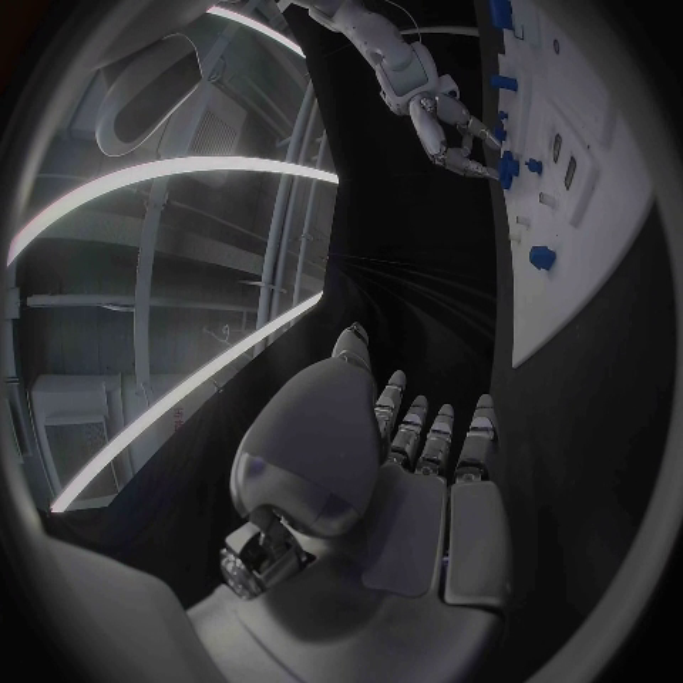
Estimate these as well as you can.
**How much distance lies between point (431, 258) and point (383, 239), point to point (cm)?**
33.8 centimetres.

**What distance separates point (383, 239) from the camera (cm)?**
122.6 centimetres.

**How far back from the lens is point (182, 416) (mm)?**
1577 millimetres.

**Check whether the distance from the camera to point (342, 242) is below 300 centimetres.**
Yes.

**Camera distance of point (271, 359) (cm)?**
101.4 centimetres.

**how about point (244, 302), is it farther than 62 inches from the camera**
Yes.

